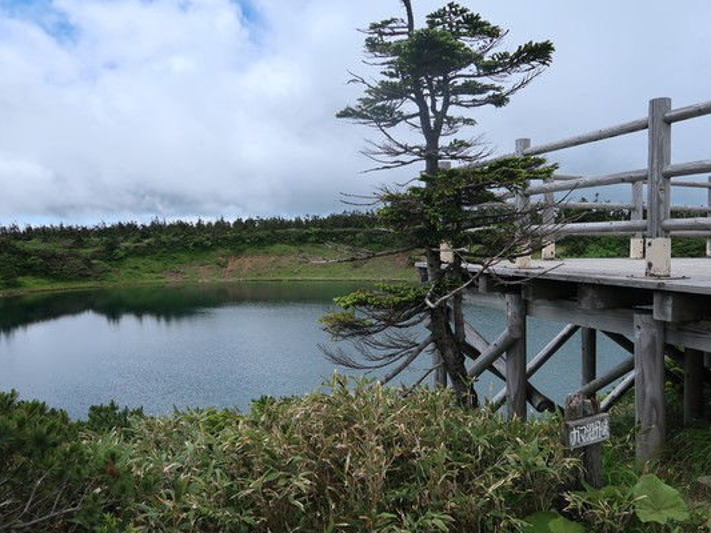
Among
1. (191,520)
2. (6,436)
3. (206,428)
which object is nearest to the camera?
(6,436)

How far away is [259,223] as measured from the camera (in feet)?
170

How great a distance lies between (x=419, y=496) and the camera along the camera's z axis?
2923mm

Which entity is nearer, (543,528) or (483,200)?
(543,528)

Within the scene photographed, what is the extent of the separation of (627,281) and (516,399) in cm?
226

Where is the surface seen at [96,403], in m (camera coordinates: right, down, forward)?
(-5.67, 3.00, 12.89)

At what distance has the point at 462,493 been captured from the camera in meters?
2.98

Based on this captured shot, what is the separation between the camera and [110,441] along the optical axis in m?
3.22

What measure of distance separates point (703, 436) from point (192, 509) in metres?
3.85

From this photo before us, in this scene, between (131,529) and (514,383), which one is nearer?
(131,529)

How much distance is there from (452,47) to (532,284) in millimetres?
3080

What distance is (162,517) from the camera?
2820 mm

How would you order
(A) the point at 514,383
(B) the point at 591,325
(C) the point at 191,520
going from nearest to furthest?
1. (C) the point at 191,520
2. (B) the point at 591,325
3. (A) the point at 514,383

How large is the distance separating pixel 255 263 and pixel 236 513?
4277 centimetres

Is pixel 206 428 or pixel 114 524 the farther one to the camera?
pixel 206 428

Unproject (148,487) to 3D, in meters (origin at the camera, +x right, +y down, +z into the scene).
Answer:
(-0.93, 1.00, 2.66)

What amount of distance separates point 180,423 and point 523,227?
3907mm

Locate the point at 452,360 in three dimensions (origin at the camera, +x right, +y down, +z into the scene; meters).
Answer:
(1.07, 1.03, 6.42)

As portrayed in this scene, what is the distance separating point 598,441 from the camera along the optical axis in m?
3.18

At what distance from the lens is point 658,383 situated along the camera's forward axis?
14.1ft

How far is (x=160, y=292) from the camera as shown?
1474 inches

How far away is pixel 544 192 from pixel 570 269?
92cm

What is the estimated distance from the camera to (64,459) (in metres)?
2.38
